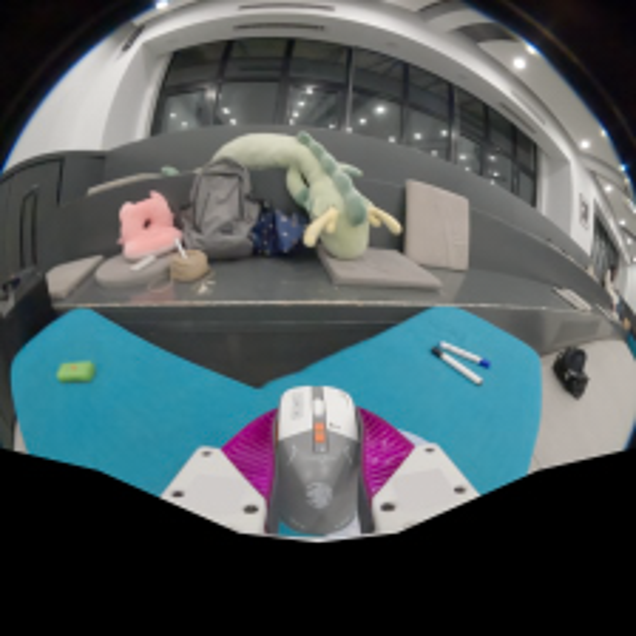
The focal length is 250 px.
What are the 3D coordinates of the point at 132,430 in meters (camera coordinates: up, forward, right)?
(-0.169, 0.258, -0.278)

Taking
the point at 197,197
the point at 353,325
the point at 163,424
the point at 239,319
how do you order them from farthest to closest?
the point at 197,197 > the point at 353,325 > the point at 239,319 > the point at 163,424

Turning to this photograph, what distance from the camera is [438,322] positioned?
26.41 inches

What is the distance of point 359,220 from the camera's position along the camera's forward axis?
2.756ft

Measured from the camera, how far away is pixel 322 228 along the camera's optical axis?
829 millimetres

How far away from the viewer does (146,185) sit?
0.855m

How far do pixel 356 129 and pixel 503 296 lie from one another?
7.195 ft

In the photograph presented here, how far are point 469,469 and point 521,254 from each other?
2.096 m

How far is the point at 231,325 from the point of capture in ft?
2.225

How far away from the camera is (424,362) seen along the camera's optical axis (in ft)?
1.625

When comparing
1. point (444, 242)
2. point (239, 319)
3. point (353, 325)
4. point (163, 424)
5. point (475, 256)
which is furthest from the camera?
point (475, 256)

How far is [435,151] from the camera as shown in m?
2.228

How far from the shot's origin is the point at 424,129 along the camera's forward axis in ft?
6.819

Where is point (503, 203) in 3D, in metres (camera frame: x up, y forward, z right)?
(1.201, 1.830, 1.955)

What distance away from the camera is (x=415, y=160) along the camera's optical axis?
5.091ft

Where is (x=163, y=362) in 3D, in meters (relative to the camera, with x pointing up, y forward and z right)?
(-0.087, 0.409, -0.301)

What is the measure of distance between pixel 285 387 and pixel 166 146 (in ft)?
6.031

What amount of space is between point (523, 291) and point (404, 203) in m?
1.010

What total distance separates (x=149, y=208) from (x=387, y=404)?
46.19 inches

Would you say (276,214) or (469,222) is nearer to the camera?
(276,214)

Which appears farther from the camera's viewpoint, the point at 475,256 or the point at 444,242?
the point at 475,256

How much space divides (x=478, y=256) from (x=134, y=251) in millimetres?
1960

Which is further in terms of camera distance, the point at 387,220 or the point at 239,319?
the point at 387,220
